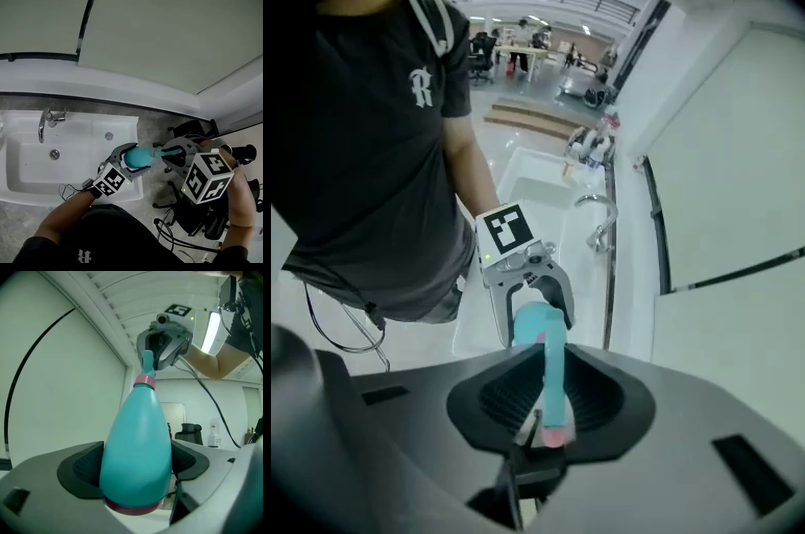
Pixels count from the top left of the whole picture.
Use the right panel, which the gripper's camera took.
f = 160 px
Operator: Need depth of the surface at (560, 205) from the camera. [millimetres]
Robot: 829 mm
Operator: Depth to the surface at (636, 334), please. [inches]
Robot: 39.7 in
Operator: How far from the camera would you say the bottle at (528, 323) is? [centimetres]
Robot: 19.8 cm
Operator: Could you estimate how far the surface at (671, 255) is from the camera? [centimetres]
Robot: 100.7 cm
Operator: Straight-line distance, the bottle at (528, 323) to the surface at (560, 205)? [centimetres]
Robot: 76.5 cm
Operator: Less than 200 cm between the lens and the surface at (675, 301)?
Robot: Yes
